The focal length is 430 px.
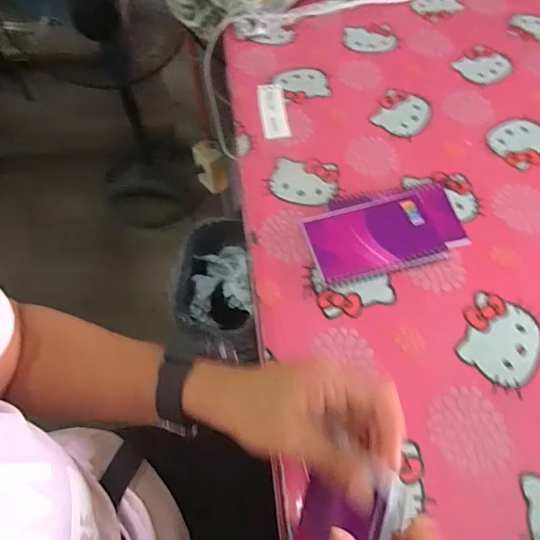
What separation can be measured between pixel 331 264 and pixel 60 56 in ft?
6.009

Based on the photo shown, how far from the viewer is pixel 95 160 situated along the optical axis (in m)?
1.675

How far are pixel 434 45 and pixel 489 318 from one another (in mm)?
441

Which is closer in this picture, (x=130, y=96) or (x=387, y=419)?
(x=387, y=419)

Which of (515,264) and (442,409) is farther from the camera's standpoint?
(515,264)

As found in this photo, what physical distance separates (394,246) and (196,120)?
1334 millimetres

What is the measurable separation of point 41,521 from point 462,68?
2.220 feet

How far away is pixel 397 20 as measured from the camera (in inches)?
26.26

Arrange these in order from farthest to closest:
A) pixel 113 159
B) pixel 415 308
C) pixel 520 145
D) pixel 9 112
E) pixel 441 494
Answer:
pixel 9 112 → pixel 113 159 → pixel 520 145 → pixel 415 308 → pixel 441 494

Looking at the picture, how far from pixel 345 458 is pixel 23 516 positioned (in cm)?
16.0

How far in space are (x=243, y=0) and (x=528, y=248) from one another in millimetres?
540

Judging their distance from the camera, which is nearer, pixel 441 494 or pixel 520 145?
pixel 441 494

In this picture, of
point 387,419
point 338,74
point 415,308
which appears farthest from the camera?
point 338,74

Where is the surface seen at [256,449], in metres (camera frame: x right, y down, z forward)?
(-0.008, 0.106, 0.250)

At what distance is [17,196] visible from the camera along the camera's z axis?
1644mm

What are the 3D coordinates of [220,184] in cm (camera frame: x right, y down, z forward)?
(-13.5, -23.1, 116.6)

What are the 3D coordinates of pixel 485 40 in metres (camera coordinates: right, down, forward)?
(0.316, -0.335, 0.630)

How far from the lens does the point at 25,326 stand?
13.09 inches

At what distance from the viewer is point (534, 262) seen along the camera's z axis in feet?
1.410

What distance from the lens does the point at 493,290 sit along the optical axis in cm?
41.6

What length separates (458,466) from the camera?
336 millimetres

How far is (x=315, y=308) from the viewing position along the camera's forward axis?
41.7 centimetres

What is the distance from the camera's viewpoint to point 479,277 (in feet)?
1.388
